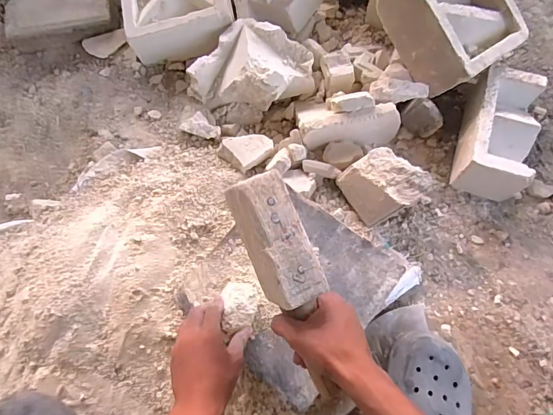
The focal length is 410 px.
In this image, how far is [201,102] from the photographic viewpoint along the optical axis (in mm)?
762

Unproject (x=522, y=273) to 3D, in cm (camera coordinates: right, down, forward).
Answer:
(40.0, 10.8, 66.6)

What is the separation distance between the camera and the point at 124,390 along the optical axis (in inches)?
22.46

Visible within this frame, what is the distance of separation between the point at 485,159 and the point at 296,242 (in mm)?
396

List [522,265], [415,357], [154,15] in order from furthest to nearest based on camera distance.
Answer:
[154,15]
[522,265]
[415,357]

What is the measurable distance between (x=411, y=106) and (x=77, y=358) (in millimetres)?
654

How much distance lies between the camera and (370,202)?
26.05 inches

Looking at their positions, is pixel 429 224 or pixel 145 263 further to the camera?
pixel 429 224

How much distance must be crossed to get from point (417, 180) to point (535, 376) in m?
0.329

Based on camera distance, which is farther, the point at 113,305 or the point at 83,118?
the point at 83,118

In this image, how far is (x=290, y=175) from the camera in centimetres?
70.0

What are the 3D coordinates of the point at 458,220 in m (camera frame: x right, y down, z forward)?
(0.314, 0.022, 0.707)

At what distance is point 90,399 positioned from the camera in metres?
0.561

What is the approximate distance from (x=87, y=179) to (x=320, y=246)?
41.4 cm

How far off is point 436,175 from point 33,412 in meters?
0.703

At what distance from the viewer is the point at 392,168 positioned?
2.101 feet

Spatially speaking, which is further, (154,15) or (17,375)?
(154,15)

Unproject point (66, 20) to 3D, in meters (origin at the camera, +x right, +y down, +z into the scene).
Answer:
(-0.413, -0.367, 0.808)

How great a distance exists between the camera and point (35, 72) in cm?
83.1

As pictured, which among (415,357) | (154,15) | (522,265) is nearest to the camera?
(415,357)

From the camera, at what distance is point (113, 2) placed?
0.818 metres

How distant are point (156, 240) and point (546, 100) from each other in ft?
2.418

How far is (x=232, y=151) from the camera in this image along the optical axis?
0.702m
